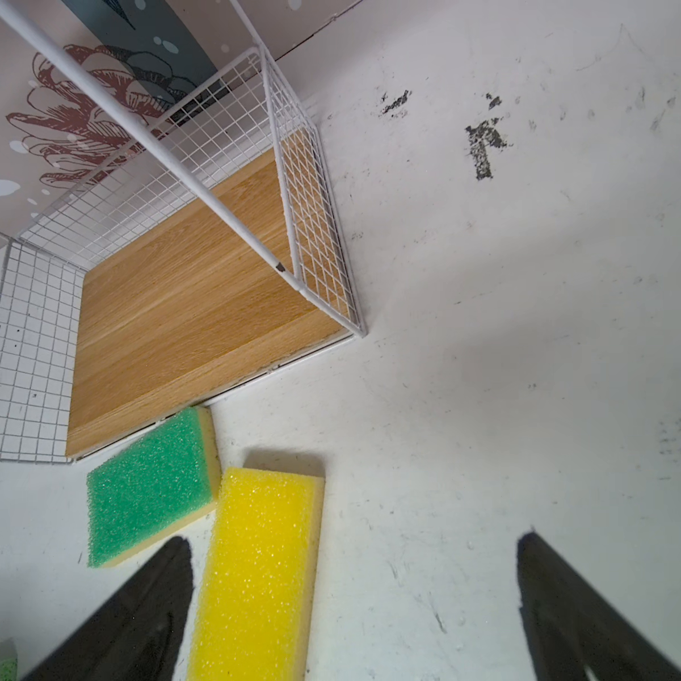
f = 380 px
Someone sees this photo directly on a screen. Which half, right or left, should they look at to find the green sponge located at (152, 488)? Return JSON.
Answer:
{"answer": "left"}
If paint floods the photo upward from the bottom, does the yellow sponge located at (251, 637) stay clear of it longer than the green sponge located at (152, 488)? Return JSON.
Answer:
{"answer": "no"}
